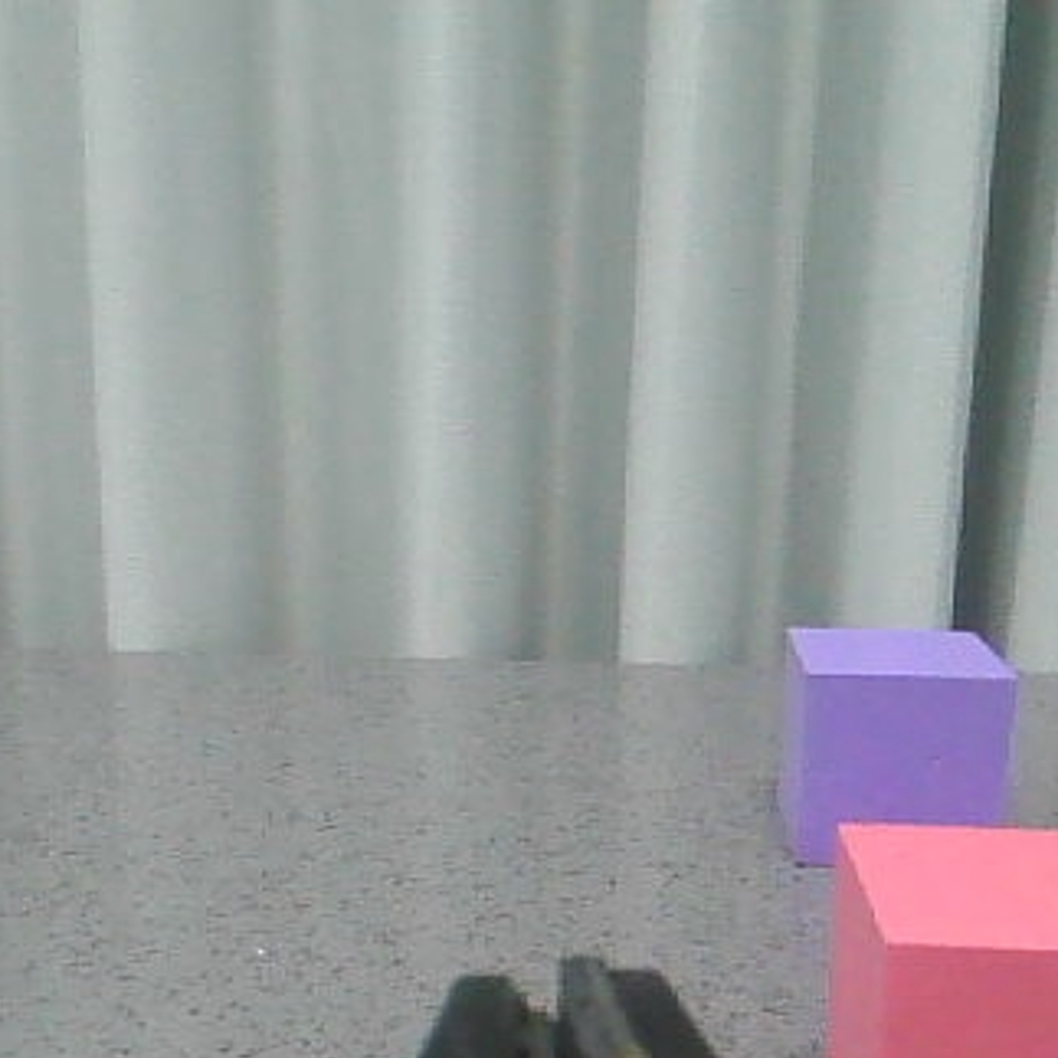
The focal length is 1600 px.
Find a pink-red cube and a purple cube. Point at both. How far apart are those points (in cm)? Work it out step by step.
Pink-red cube: at (1030, 984), depth ≈ 28.0 cm
Purple cube: at (899, 712), depth ≈ 46.8 cm
Offset in the image plane ≈ 5.1 cm
Depth offset = 46.8 - 28.0 = 18.8 cm
Total distance = sqrt(offset in the image plane^2 + depth offset^2) = sqrt(5.1^2 + 18.8^2) = 19.5 cm
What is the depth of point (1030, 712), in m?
0.657
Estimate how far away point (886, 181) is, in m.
0.674
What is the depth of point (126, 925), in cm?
43.1
